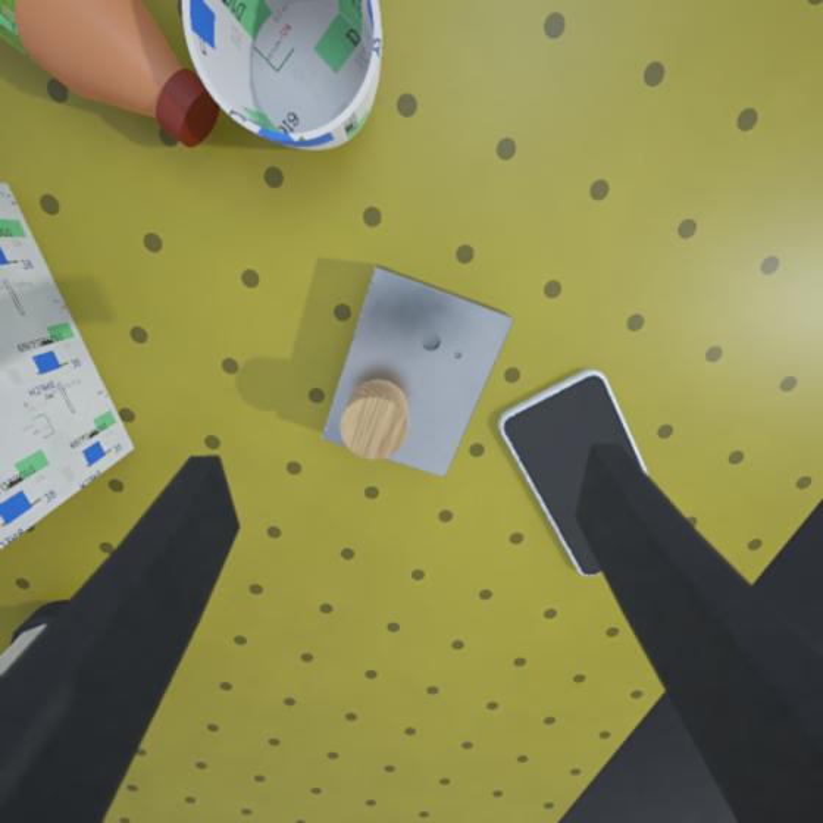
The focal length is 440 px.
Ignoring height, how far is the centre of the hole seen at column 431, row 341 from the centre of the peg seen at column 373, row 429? Roughly 51 mm.
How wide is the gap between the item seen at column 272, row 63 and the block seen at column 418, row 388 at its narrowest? Roughly 60 mm.
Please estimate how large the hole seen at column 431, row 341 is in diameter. Roughly 11 mm.
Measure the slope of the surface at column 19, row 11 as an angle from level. Roughly 22 deg.
